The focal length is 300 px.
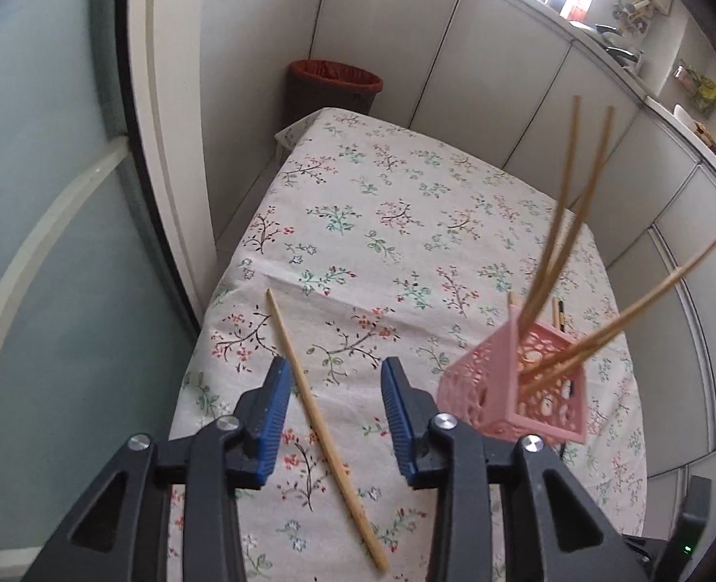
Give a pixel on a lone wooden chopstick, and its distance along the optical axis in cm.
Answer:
(317, 425), 19.2 cm

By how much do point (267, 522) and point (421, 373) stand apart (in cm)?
16.7

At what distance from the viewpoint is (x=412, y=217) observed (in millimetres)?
340

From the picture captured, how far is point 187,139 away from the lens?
18.2cm

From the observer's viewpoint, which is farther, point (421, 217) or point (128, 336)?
point (421, 217)

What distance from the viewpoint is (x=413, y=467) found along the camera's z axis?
6.2cm

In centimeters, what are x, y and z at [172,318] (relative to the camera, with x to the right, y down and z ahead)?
(-20.2, 3.1, 28.5)

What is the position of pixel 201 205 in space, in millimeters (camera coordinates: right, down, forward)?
(-147, -81, 249)

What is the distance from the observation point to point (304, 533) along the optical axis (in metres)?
0.148

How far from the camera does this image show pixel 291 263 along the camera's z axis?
0.261 metres

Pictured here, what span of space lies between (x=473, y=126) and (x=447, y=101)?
0.133 m

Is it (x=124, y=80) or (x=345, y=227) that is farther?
(x=345, y=227)

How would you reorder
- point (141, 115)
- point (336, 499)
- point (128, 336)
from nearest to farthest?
point (141, 115), point (336, 499), point (128, 336)

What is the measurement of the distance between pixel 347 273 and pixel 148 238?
0.175 m

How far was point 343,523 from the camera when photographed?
159 millimetres

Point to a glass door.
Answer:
(30, 227)

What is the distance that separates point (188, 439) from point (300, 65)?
3.027 feet

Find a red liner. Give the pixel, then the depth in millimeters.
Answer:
[333,71], 750 millimeters

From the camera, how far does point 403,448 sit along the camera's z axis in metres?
0.071

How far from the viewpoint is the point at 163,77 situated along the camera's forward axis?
11.8 centimetres
